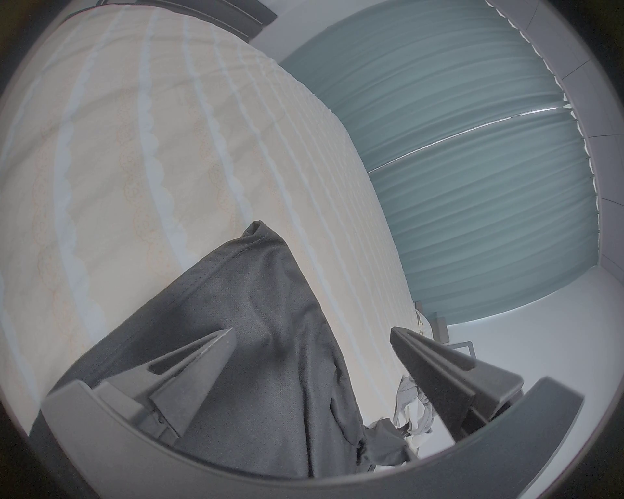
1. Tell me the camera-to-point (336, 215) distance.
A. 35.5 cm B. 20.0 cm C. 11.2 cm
A
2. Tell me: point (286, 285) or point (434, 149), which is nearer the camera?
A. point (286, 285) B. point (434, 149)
A
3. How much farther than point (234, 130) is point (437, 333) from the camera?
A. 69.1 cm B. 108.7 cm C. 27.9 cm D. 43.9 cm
B
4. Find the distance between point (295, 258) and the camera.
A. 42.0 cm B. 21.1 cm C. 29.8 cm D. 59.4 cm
B
